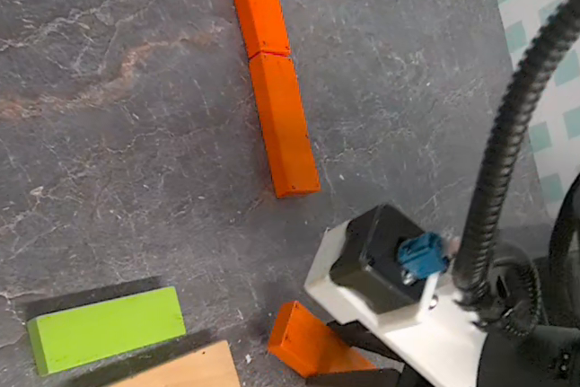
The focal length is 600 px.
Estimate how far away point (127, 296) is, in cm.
29.5
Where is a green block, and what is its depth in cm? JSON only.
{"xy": [79, 337], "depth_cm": 27.4}
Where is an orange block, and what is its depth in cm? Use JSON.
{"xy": [270, 67], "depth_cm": 39.6}
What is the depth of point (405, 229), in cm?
25.1
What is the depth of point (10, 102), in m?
0.286
